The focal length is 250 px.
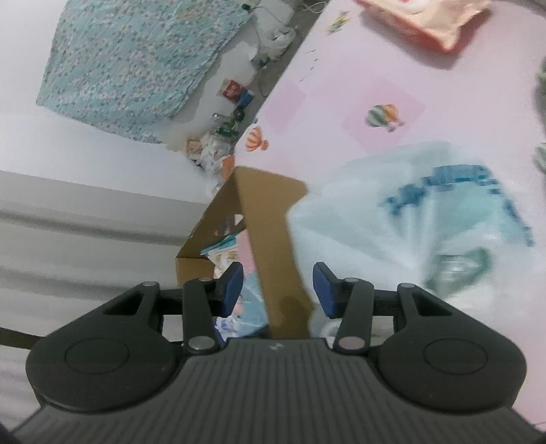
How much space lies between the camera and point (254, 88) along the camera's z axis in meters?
1.762

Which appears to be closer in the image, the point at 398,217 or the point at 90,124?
the point at 398,217

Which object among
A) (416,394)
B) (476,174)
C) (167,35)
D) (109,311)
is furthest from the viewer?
(167,35)

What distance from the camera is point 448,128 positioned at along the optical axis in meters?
0.197

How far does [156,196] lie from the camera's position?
1702mm

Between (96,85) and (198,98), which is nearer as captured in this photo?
(96,85)

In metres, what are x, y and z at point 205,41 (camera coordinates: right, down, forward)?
(-0.507, -1.190, 1.416)

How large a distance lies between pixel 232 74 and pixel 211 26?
0.460 m

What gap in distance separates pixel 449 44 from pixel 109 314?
0.322 m

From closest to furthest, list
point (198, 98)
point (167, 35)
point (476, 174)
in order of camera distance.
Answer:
point (476, 174) < point (167, 35) < point (198, 98)

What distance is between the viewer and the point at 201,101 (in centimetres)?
184.3

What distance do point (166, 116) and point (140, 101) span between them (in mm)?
269

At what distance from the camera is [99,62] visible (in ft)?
3.899

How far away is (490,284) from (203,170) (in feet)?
6.998

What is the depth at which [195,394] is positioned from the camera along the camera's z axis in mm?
37

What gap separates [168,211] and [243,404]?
195.3cm

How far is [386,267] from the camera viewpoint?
0.563 feet

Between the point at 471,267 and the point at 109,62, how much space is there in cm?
201.0

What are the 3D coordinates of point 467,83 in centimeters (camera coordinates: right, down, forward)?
(18.9, -12.9, 17.5)

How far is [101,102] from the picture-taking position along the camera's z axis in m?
1.433

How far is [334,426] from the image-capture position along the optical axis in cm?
3.2

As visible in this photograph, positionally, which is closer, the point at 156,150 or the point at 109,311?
the point at 109,311

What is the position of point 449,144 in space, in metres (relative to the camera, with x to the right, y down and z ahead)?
(0.165, -0.065, 0.197)
